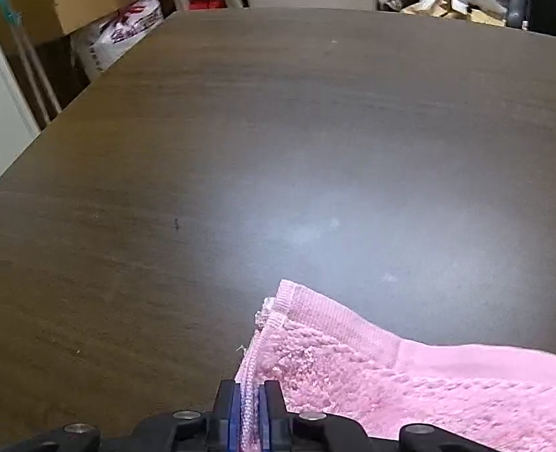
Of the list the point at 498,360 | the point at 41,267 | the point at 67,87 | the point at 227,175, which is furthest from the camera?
the point at 67,87

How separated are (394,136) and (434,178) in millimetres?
49

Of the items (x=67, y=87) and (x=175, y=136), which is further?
(x=67, y=87)

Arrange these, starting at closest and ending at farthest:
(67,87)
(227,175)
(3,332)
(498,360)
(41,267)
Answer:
(498,360) < (3,332) < (41,267) < (227,175) < (67,87)

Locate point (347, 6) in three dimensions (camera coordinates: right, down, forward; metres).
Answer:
(0.217, -0.677, 1.396)

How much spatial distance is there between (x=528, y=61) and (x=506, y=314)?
0.28m

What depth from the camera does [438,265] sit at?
0.24m

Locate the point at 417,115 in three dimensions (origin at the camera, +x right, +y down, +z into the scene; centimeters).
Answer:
(10.1, -8.1, 34.2)

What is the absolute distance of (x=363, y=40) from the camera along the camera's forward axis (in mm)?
437

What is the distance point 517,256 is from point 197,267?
0.17 m

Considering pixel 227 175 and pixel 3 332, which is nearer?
pixel 3 332

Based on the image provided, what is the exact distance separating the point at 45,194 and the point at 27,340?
13.2cm

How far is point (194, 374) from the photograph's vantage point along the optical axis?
0.716ft

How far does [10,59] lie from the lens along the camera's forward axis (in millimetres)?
1156

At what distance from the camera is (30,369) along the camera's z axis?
22.9cm

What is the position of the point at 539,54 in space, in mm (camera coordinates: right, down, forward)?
(249, -168, 401)

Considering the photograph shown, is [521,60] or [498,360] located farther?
[521,60]

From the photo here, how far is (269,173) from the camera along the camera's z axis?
1.026 ft

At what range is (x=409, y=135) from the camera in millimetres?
325

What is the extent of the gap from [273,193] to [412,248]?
3.60 inches

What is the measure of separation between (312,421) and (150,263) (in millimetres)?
189

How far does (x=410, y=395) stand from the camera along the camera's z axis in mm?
180

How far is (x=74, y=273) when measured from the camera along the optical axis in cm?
27.4
